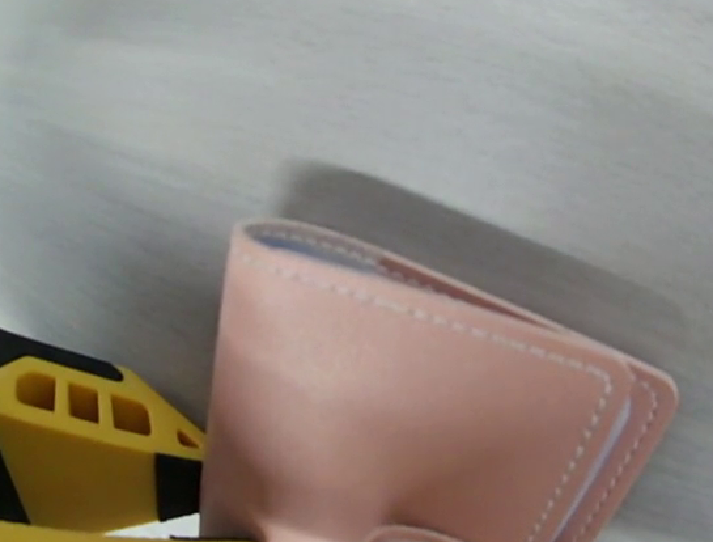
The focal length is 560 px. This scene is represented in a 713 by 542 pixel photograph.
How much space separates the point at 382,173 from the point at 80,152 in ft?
0.272

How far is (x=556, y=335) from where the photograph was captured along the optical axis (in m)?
0.077

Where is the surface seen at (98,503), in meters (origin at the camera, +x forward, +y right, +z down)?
(0.111, -0.062, 0.054)

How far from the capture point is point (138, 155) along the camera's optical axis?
0.384 ft

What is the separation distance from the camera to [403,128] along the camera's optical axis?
91mm

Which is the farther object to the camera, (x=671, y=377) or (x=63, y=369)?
(x=63, y=369)

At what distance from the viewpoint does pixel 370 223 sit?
9.7 cm

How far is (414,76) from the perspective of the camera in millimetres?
88

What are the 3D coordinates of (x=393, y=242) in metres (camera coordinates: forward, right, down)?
(0.096, 0.006, -0.005)

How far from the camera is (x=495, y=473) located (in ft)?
0.268

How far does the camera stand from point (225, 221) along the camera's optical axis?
0.362 ft

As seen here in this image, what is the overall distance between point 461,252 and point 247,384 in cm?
4.5

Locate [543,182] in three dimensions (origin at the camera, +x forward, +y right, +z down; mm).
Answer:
(83, 29, -14)

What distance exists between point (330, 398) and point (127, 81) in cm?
8.5

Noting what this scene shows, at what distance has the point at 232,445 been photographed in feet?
0.339

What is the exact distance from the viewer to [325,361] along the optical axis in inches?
3.56

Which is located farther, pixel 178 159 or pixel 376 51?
pixel 178 159

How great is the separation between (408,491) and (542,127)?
0.064 metres

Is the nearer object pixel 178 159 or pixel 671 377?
pixel 671 377

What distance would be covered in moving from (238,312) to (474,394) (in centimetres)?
4.3
